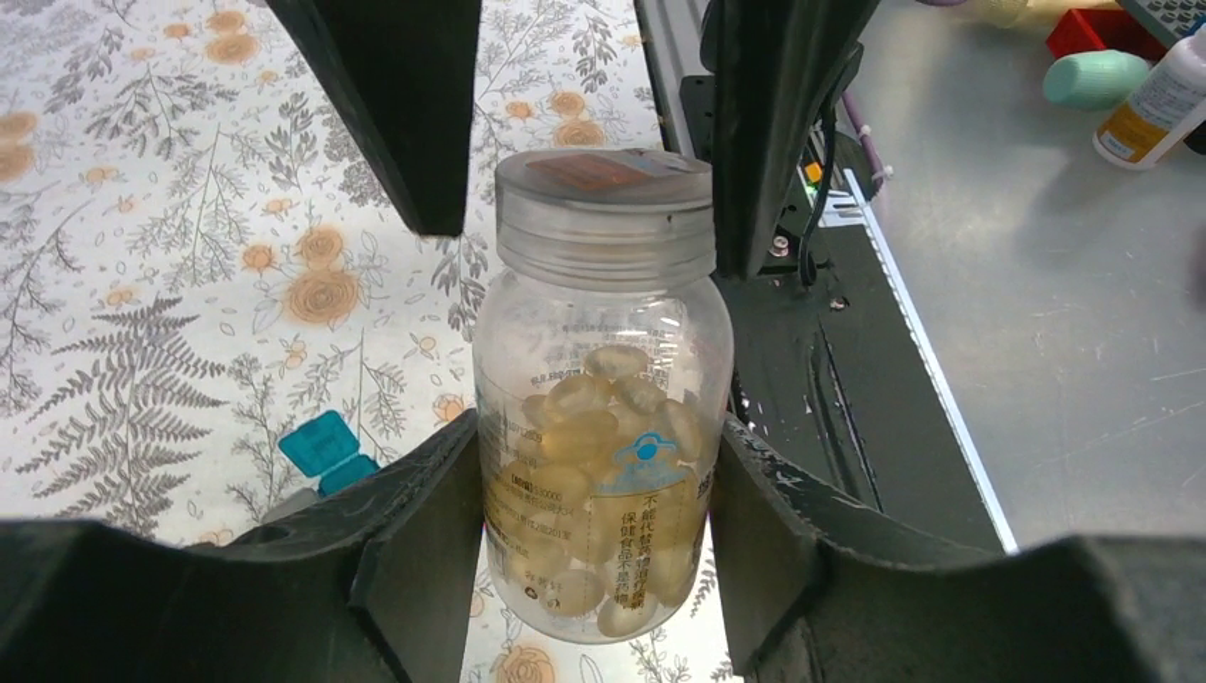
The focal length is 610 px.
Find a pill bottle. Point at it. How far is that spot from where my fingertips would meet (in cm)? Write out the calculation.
Where the fingertips would meet: pixel (596, 425), depth ~ 14.9 cm
Pill bottle: pixel (605, 327), depth ~ 9.8 cm
Ahead = object depth - fingertip depth = 9.8 - 14.9 = -5.1 cm
Right of the fingertips ~ 0.2 cm
Down from the fingertips ~ -2.2 cm
Straight-line distance = sqrt(ahead**2 + right**2 + down**2) = sqrt((-5.1)**2 + 0.2**2 + (-2.2)**2) = 5.6 cm
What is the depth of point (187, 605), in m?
0.04
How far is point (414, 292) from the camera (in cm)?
38.6
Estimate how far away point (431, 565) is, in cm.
9.3
